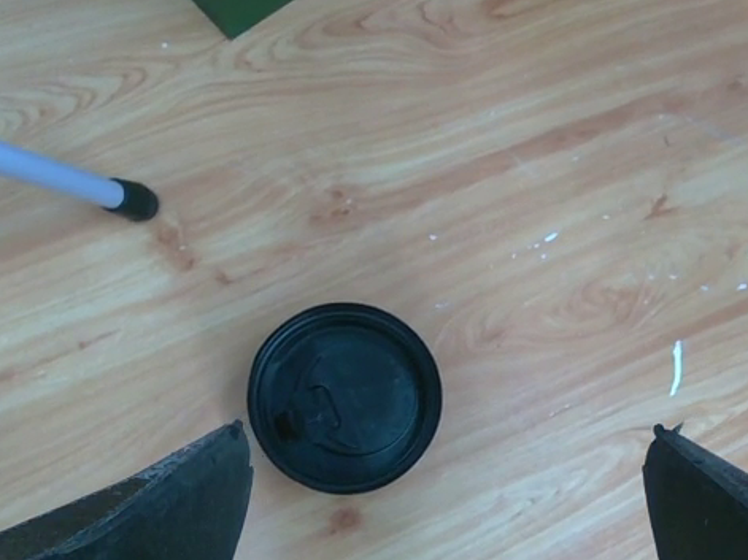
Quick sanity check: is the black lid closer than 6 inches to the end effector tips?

No.

